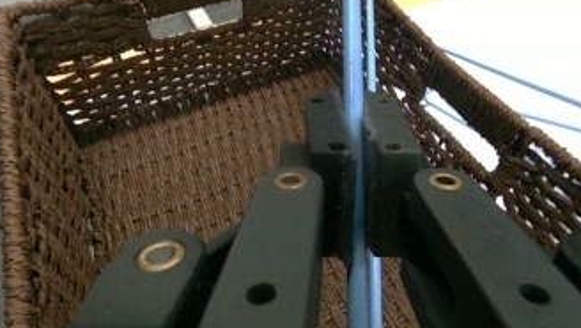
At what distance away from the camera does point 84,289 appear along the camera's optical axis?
22.9cm

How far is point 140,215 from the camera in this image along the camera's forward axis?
29.9 centimetres

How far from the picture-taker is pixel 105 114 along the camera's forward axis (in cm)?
34.2

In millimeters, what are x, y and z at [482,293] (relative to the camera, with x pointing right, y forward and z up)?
(27, 52, -18)

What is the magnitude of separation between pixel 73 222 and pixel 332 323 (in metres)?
0.177

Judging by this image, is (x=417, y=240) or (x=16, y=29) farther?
(x=16, y=29)

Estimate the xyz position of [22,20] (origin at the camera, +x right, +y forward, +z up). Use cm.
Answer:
(-18.5, 27.7, 9.9)

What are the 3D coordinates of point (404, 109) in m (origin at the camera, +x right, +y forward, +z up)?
(0.092, 0.303, 0.044)

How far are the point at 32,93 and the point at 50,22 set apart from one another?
56mm

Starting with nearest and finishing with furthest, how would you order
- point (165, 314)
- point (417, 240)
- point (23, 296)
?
1. point (165, 314)
2. point (417, 240)
3. point (23, 296)

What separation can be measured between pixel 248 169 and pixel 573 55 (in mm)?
423

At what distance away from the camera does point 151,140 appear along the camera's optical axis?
0.342 m

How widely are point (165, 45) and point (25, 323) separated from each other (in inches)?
9.47

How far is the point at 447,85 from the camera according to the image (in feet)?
0.845

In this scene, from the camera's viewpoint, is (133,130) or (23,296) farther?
(133,130)

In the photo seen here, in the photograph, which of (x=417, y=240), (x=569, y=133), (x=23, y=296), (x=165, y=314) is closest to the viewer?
(x=165, y=314)

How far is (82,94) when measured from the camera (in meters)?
0.323

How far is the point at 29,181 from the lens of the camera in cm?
20.1

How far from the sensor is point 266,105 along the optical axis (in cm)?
37.2

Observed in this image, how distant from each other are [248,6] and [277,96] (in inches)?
3.43

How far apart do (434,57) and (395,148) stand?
0.203m

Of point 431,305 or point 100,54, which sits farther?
point 100,54

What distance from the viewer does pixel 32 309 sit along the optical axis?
151mm
